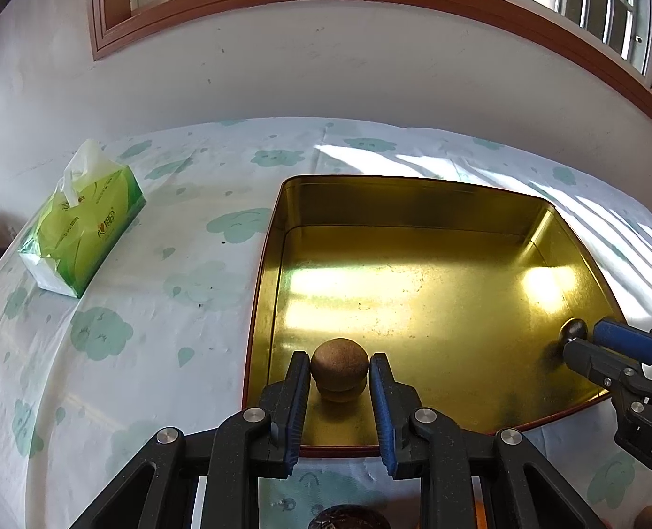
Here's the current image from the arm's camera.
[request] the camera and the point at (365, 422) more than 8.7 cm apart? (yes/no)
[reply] Yes.
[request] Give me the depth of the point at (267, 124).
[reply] 40.3 cm.
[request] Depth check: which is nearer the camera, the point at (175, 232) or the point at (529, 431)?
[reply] The point at (529, 431).
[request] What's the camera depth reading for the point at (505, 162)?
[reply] 35.5 cm.
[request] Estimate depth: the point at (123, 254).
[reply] 22.2 cm.
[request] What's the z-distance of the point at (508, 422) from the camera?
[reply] 12.8 cm.
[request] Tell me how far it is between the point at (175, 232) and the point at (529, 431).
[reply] 31.6 cm.
